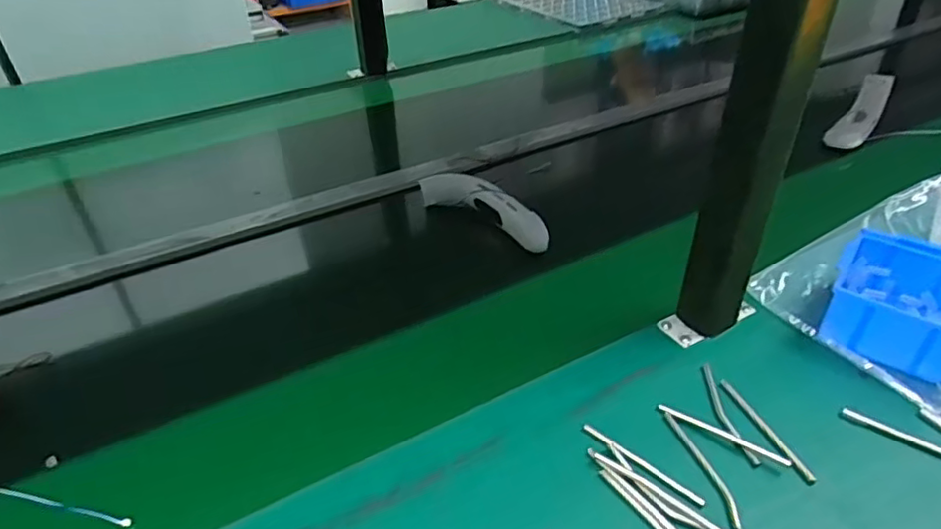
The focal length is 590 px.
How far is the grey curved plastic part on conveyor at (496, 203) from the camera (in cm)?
75.0
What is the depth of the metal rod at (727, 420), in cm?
50.8
